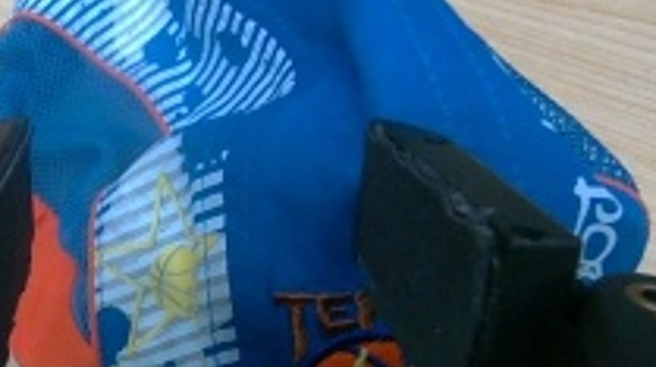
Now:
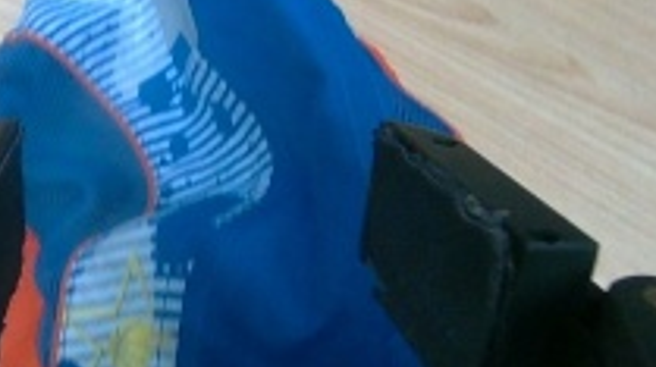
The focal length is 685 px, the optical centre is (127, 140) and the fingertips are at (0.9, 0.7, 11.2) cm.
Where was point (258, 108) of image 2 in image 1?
[271, 20]
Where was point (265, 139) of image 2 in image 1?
[282, 48]
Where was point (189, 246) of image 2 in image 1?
[221, 139]
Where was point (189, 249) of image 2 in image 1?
[221, 144]
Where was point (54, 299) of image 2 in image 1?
[83, 254]
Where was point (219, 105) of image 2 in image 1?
[226, 33]
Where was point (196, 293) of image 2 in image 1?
[235, 189]
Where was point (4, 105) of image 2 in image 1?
[7, 87]
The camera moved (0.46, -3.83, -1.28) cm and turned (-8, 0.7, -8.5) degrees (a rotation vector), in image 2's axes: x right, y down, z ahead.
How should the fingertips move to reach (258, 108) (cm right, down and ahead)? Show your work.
Match in image 1: (271, 20)
Lens distortion: small
Without the rotation = (271, 20) rotated by (8, -0.7, 8.5) degrees = (291, -58)
Shift in y = -58 - 108 = -166 px
Pixels from centre = -58 - 140 = -198 px
Depth = (focal length · move down - pixels from centre · move ahead) / shift = (685 · (-3.83) - (-198) · (-1.28)) / (-166) = (-2623.55 - 253.44) / (-166) = -2876.99 / (-166) = 17.3 cm
Right of the camera = (x - centre x) · depth / focal length = (258 - 127) · 17.3 / 685 = 3.3 cm
Down from the camera = (y - centre y) · depth / focal length = (108 - 140) · 17.3 / 685 = -0.8 cm
Offset = (right, down, depth) - fingertips = (3.3, -0.8, 17.3) - (0.9, 0.7, 11.2) = (2.4, -1.5, 6.1) cm
Between the fingers? no
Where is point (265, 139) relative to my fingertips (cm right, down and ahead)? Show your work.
Match in image 1: (282, 48)
Lens distortion: small
Without the rotation = (282, 48) rotated by (8, -0.7, 8.5) degrees = (297, -27)
Shift in y = -27 - 139 = -166 px
Pixels from centre = -27 - 140 = -167 px
Depth = (focal length · move down - pixels from centre · move ahead) / shift = (685 · (-3.83) - (-167) · (-1.28)) / (-166) = (-2623.55 - 213.76) / (-166) = -2837.31 / (-166) = 17.1 cm
Right of the camera = (x - centre x) · depth / focal length = (265 - 127) · 17.1 / 685 = 3.4 cm
Down from the camera = (y - centre y) · depth / focal length = (139 - 140) · 17.1 / 685 = 0.0 cm
Offset = (right, down, depth) - fingertips = (3.4, 0.0, 17.1) - (0.9, 0.7, 11.2) = (2.5, -0.7, 5.9) cm
Between the fingers? no
